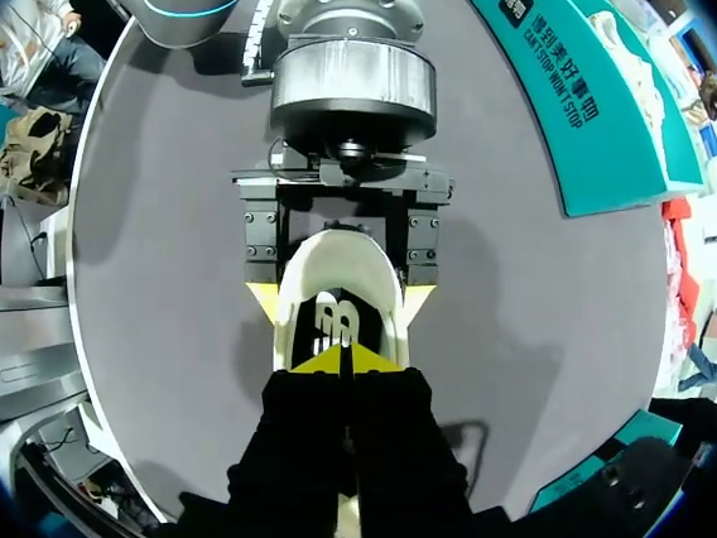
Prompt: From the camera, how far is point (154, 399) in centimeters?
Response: Around 20.9 cm.

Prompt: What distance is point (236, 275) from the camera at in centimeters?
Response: Around 21.3 cm.

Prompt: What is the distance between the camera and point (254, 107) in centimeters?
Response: Around 21.4 cm.

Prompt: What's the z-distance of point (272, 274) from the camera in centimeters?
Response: Around 15.5 cm.

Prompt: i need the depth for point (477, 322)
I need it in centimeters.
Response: Around 22.0 cm.

